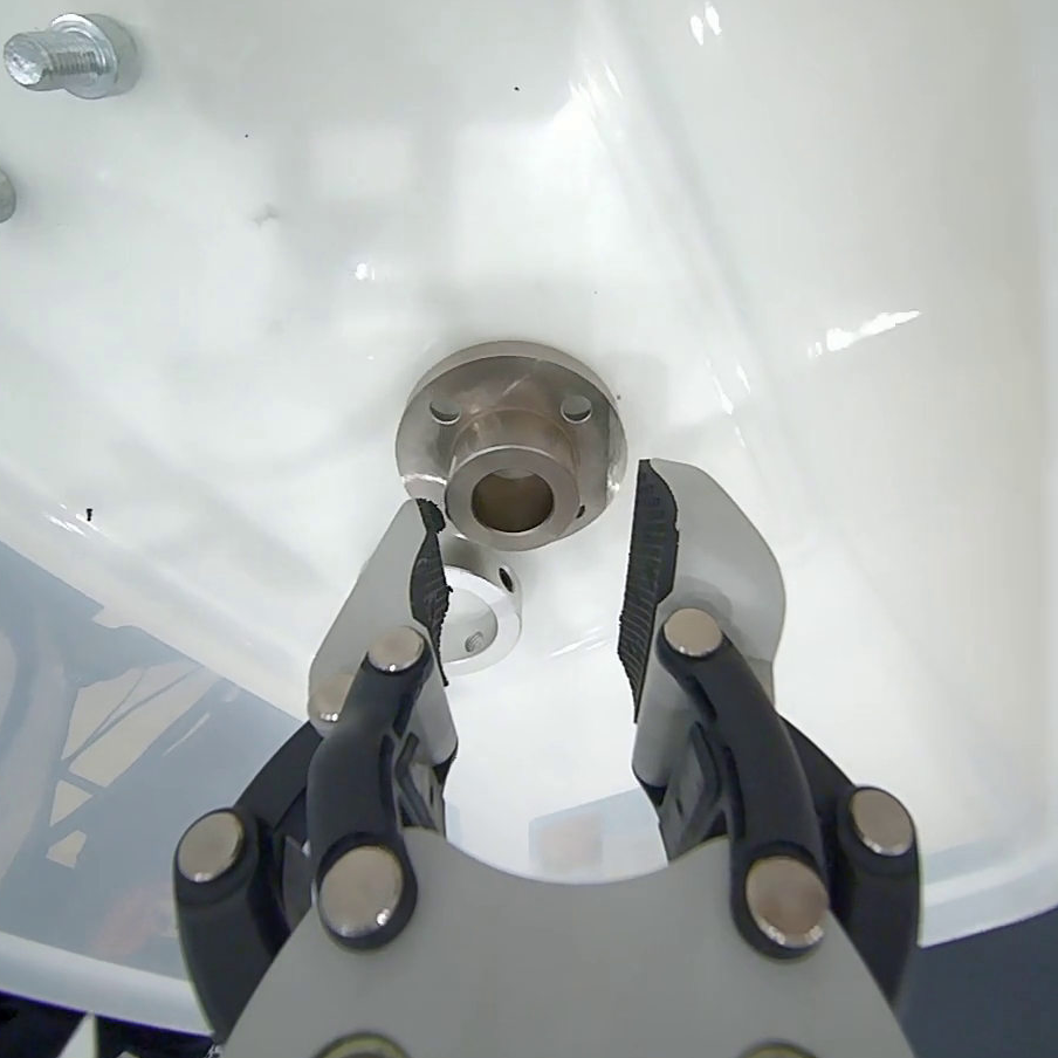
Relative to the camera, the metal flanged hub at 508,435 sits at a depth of 116 millimeters.
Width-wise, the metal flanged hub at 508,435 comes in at 50 millimeters.
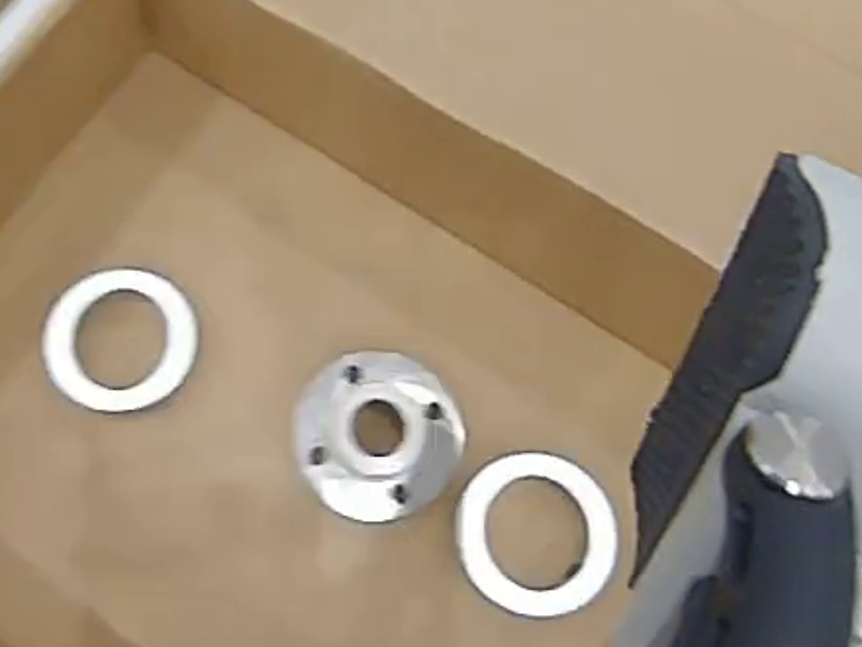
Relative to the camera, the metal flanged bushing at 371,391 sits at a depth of 316 millimeters.
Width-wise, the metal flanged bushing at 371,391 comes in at 56 millimeters.
